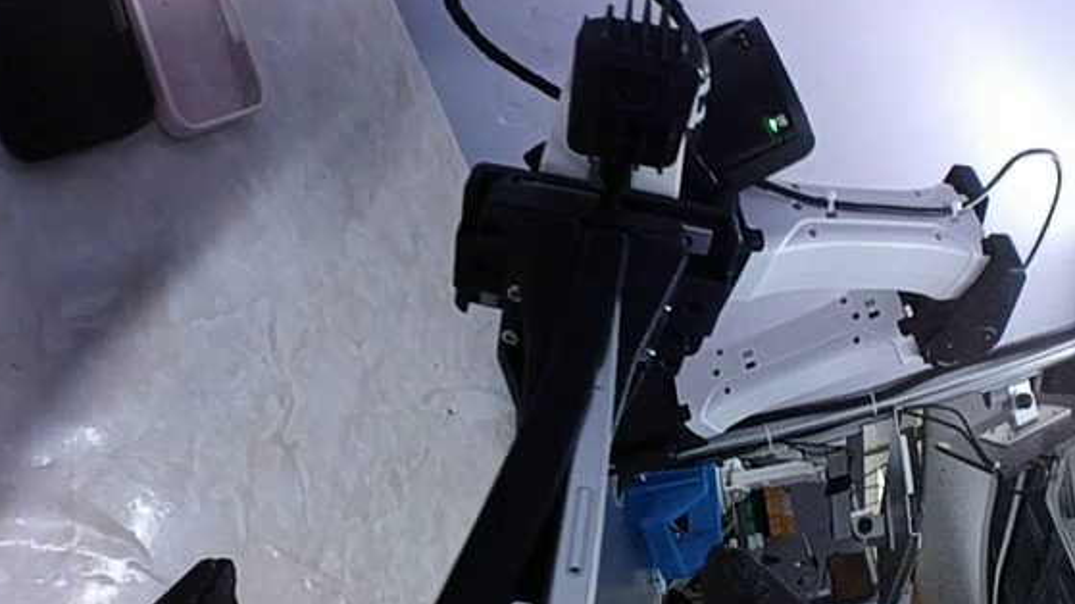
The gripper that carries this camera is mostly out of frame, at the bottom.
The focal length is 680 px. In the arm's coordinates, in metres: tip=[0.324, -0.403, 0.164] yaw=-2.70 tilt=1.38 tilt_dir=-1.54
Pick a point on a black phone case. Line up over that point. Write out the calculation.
Black phone case: at (58, 54)
Going straight down, the gripper lands at: (443, 596)
Error right in the picture ~ -0.053 m
Error up in the picture ~ 0.179 m
Picture right, in the arm's axes = (cos(yaw), sin(yaw)) = (cos(-2.70), sin(-2.70)) = (-0.904, -0.427)
Picture up, in the arm's axes = (-sin(yaw), cos(yaw)) = (0.427, -0.904)
Move = error right * picture right + error up * picture up = -0.053 * (-0.904, -0.427) + 0.179 * (0.427, -0.904) = (0.124, -0.139) m
Target = tip + move = (0.324, -0.403) + (0.124, -0.139) = (0.448, -0.542) m
Distance to move = sqrt(0.124**2 + (-0.139)**2) = 0.186 m
Lined up already (within 0.02 m)? 0.186 >= 0.02, so no
